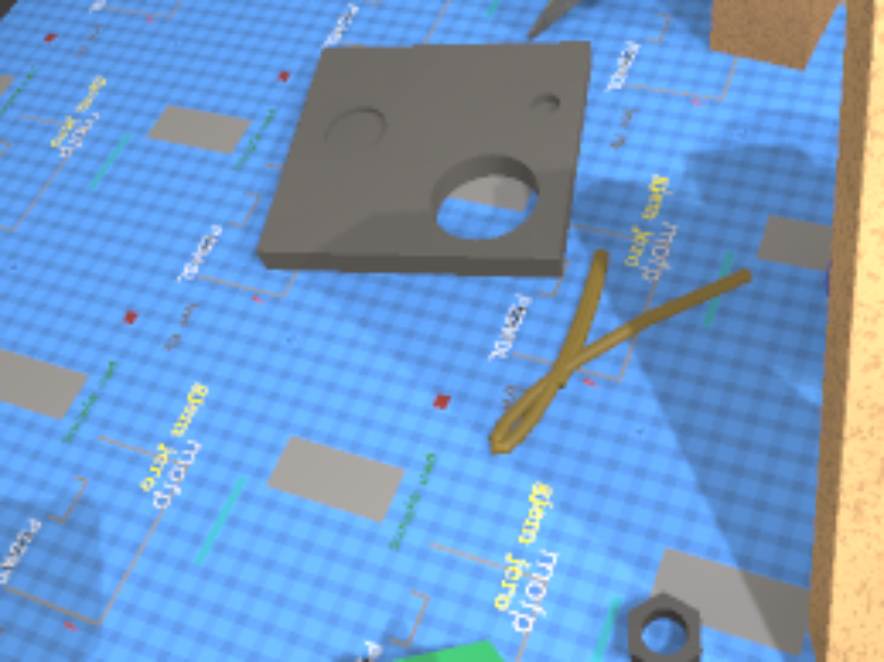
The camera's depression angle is 54 degrees.
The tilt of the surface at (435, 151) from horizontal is 1 degree.
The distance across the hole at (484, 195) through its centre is 0.052 metres.
